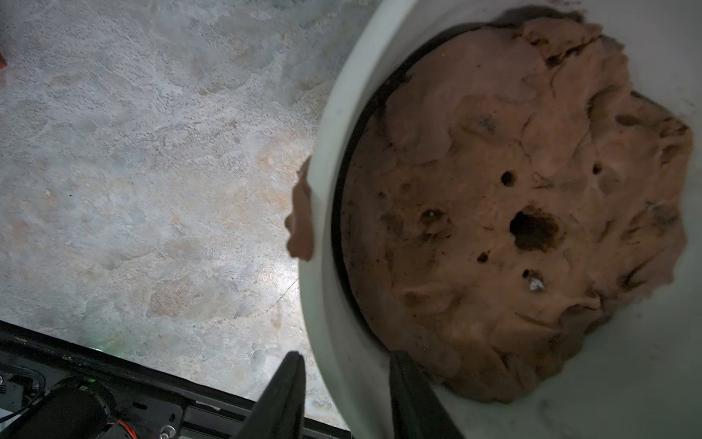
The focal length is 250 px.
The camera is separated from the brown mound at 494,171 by 4.5 inches.
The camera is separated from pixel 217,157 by 8.9 inches.
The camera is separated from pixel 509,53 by 4.1 inches.
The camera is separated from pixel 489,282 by 5.0 inches.
